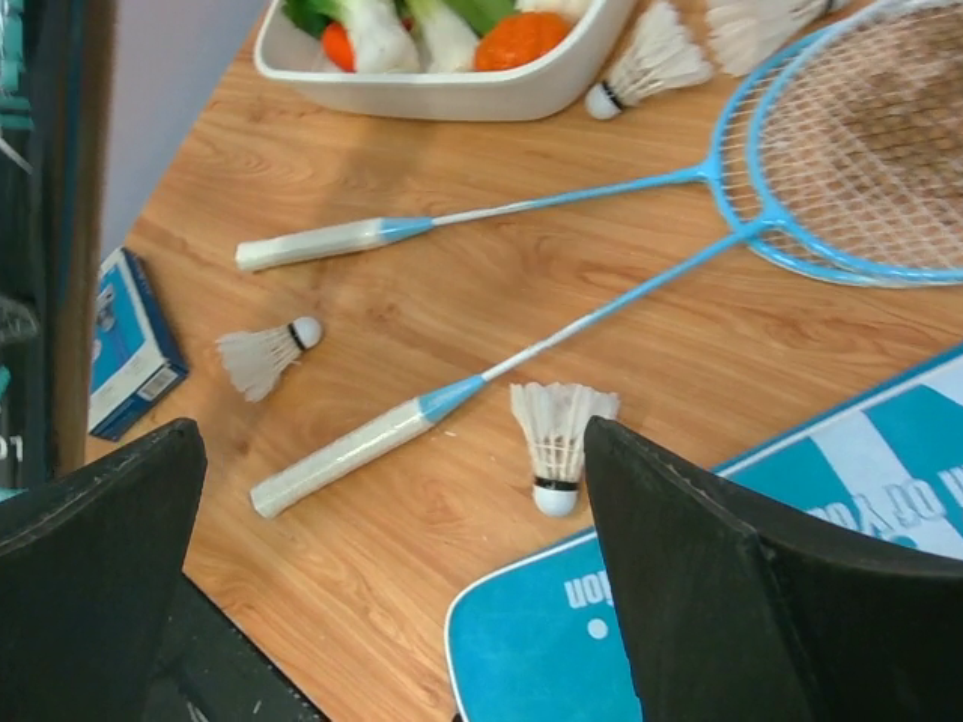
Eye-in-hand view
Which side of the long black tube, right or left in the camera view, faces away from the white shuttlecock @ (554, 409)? left
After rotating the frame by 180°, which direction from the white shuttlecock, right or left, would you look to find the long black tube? right
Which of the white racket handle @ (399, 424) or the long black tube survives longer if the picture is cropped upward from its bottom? the long black tube
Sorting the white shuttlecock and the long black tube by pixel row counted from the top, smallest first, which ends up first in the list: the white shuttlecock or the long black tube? the long black tube
